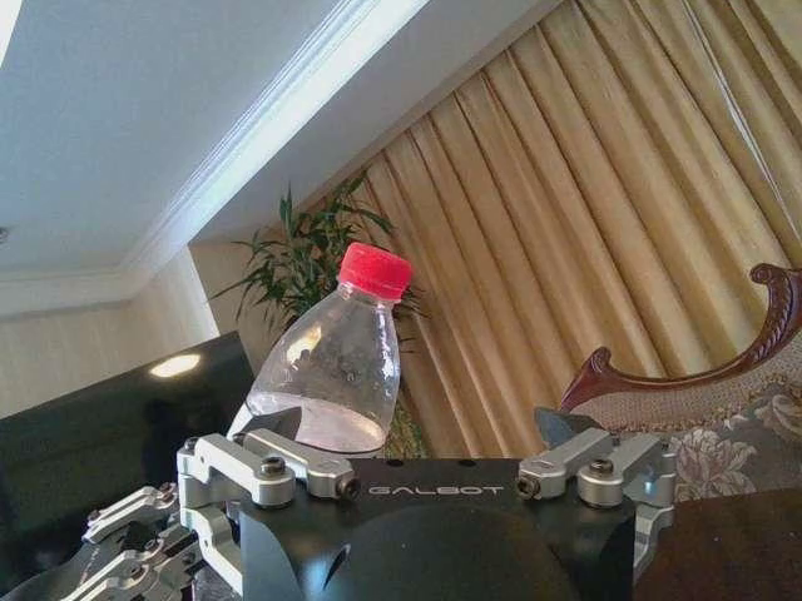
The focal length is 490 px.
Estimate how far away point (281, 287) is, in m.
2.363
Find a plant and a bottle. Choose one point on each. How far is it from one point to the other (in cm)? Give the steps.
Plant: pixel (293, 263), depth ~ 233.1 cm
Bottle: pixel (332, 368), depth ~ 21.9 cm
Gap in the image plane ~ 50.2 cm
Depth gap = 233.1 - 21.9 = 211.2 cm
Distance = sqrt(gap in the image plane**2 + depth gap**2) = sqrt(50.2**2 + 211.2**2) = 217.1 cm
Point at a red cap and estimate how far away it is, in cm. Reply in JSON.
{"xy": [374, 269], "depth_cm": 21.9}
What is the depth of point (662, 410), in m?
1.609
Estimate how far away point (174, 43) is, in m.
1.673
